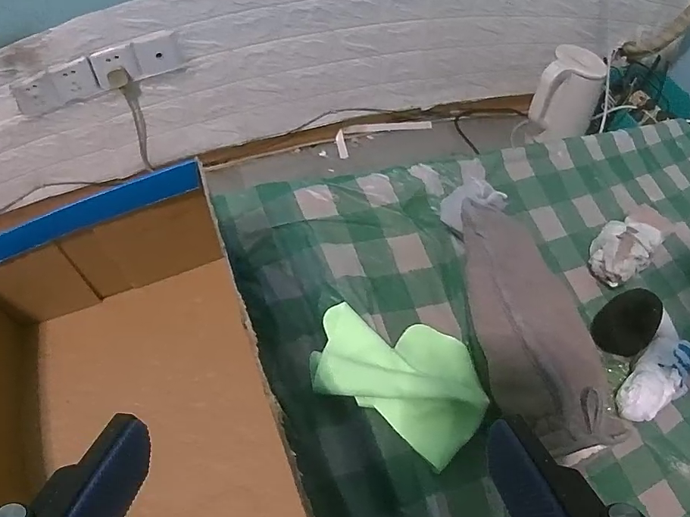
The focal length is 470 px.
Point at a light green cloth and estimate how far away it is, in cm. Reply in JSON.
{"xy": [422, 385], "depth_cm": 29.2}
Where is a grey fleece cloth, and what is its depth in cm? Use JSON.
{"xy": [544, 361], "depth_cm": 27.4}
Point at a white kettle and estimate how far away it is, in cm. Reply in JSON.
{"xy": [565, 101], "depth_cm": 79.8}
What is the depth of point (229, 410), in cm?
32.1
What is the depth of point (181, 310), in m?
0.37
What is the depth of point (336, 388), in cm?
29.4
